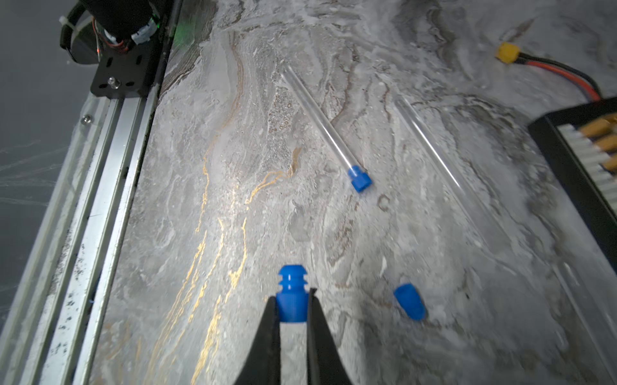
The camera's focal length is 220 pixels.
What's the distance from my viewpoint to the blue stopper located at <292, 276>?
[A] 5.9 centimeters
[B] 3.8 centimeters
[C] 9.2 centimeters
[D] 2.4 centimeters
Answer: [C]
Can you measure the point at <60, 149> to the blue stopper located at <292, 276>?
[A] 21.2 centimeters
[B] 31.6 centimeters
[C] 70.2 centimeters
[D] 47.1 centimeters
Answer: [B]
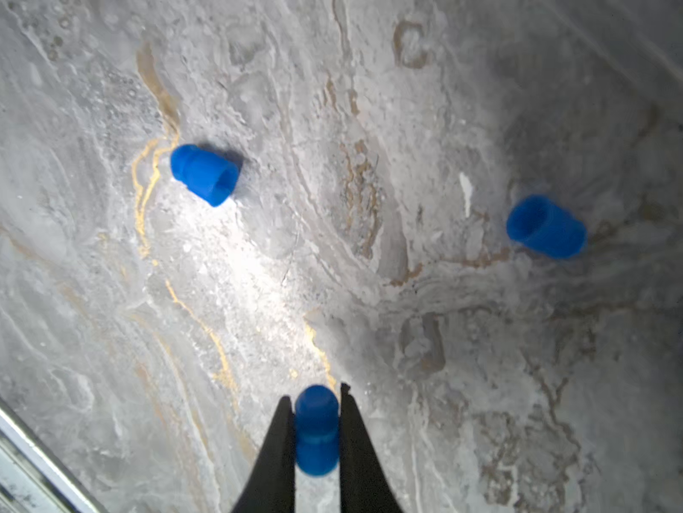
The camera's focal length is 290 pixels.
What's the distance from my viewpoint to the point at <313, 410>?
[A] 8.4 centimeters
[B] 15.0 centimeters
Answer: [A]
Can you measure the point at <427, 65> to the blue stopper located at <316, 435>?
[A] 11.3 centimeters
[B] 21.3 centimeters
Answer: [A]
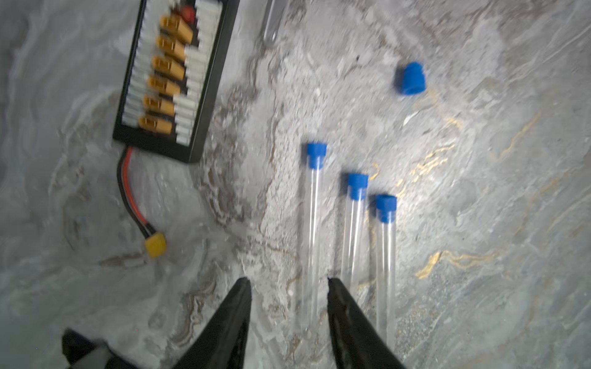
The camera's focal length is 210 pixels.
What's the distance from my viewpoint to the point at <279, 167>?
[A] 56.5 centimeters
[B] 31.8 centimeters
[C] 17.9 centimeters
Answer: [C]
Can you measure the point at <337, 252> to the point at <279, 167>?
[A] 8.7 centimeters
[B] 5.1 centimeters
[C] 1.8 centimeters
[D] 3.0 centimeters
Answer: [A]
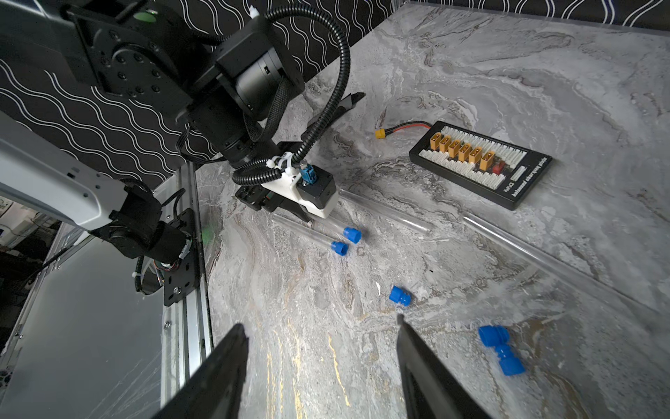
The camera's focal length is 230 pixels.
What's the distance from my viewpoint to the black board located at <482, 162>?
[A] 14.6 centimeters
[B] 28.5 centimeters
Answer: [B]
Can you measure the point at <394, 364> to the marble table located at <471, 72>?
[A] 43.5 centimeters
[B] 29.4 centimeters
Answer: [A]
